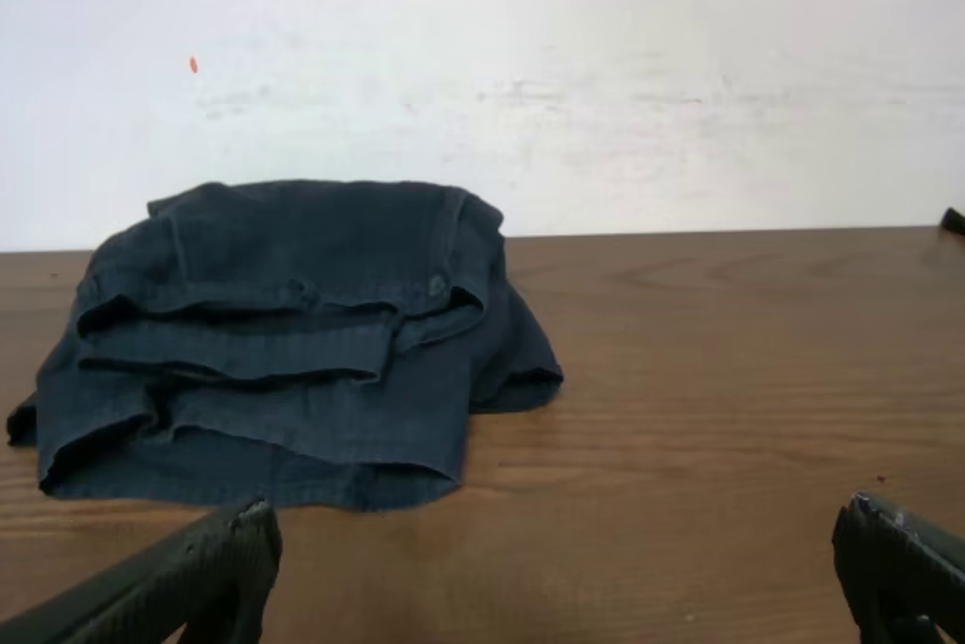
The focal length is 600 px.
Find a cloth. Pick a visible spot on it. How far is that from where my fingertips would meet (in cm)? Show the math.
Where the fingertips would meet: at (555, 527), depth ≈ 9.5 cm
Cloth: at (298, 327), depth ≈ 36.3 cm
Forward = object depth - fingertip depth = 36.3 - 9.5 = 26.8 cm
Right of the fingertips ≈ -16.1 cm
Down from the fingertips ≈ -2.8 cm
Straight-line distance = √(forward² + right² + down²) = √(26.8² + (-16.1)² + (-2.8)²) = 31.4 cm
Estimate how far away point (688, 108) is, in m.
0.58
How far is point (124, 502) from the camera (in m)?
0.31
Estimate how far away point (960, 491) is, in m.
0.34
